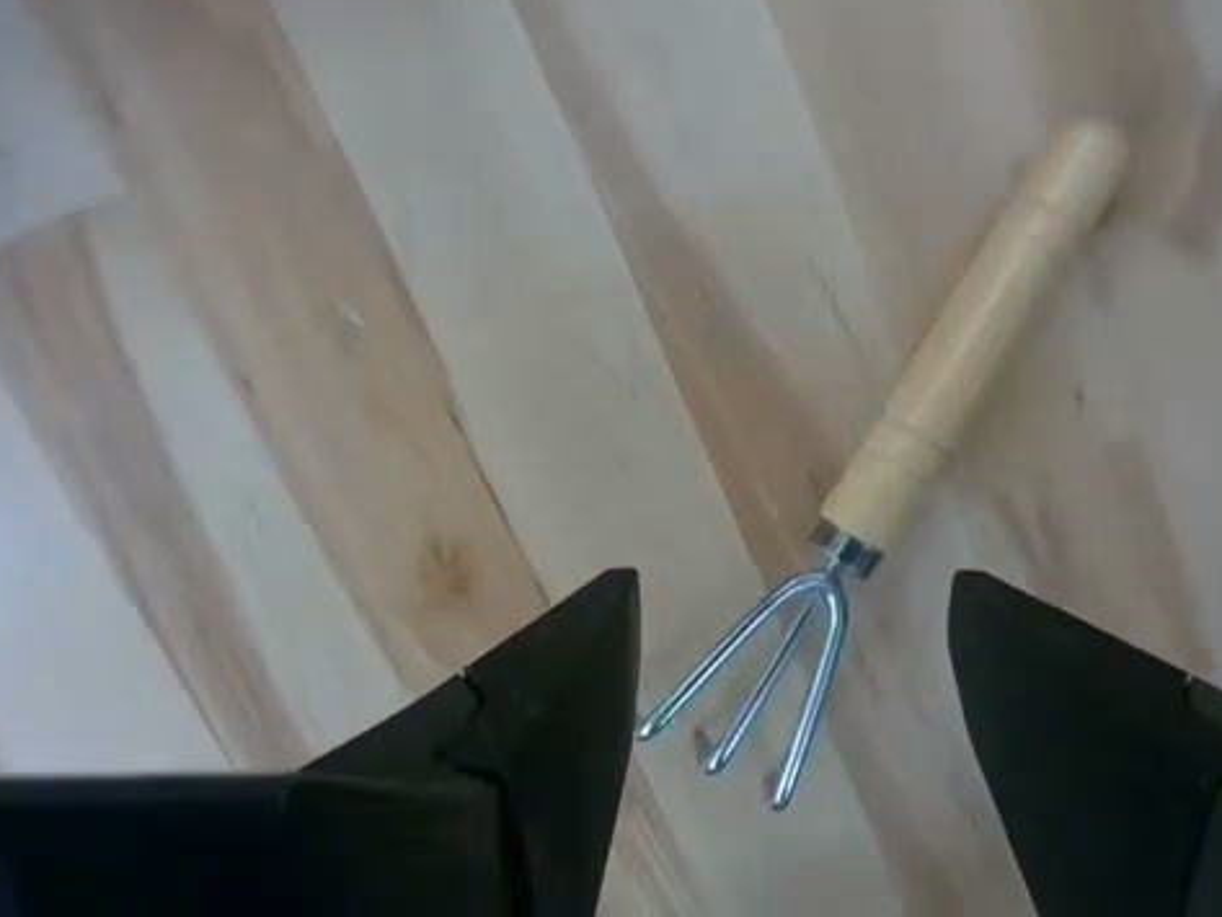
distance from camera to the handle	18 cm
the handle estimated length	10 cm
